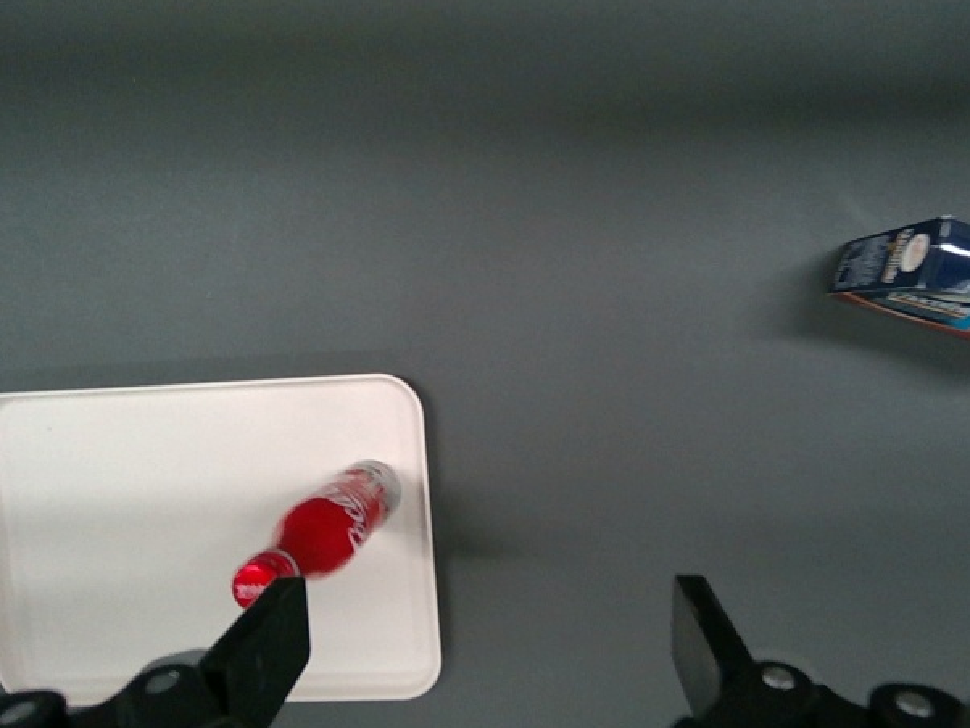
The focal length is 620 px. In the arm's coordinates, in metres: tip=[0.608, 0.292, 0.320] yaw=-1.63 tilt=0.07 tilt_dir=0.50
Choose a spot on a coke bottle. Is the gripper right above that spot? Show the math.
Coke bottle: at (331, 527)
Where the gripper would land: (530, 414)
Error right in the picture ≈ -0.117 m
Error up in the picture ≈ -0.052 m
Picture right, in the arm's axes = (cos(yaw), sin(yaw)) = (cos(-1.63), sin(-1.63)) = (-0.059, -0.998)
Picture up, in the arm's axes = (-sin(yaw), cos(yaw)) = (0.998, -0.059)
Move = error right × picture right + error up × picture up = -0.117 × (-0.059, -0.998) + (-0.052) × (0.998, -0.059) = (-0.045, 0.120) m
Goal = tip + move = (0.608, 0.292) + (-0.045, 0.120) = (0.563, 0.412) m
Distance to move = √((-0.045)² + 0.120²) = 0.128 m
Lined up (within 0.02 m)? 0.128 ≥ 0.02, so no
